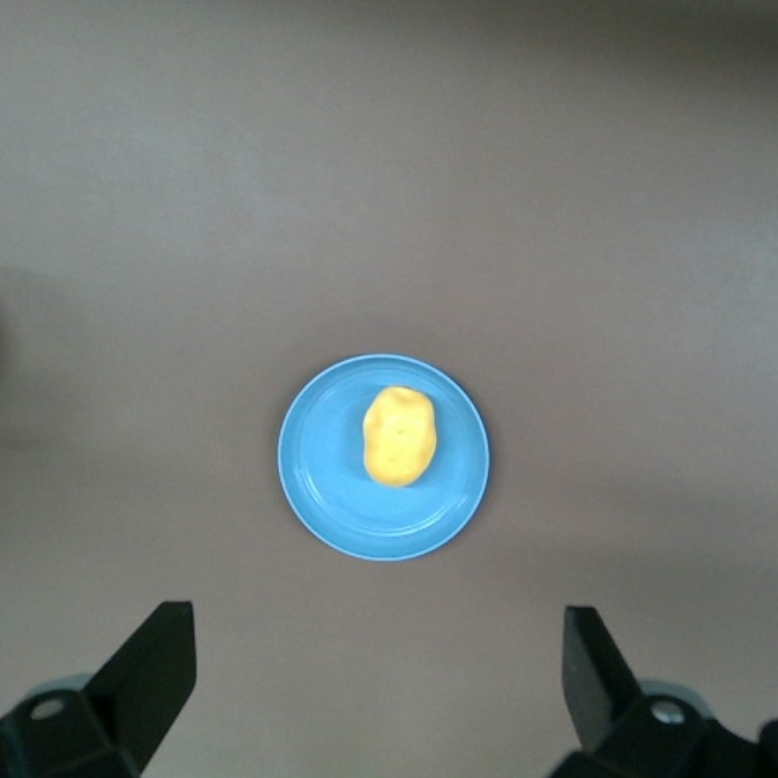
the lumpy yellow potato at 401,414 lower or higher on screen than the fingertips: Higher.
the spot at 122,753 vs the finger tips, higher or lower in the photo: Lower.
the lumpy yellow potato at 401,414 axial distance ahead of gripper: 39.6 cm.
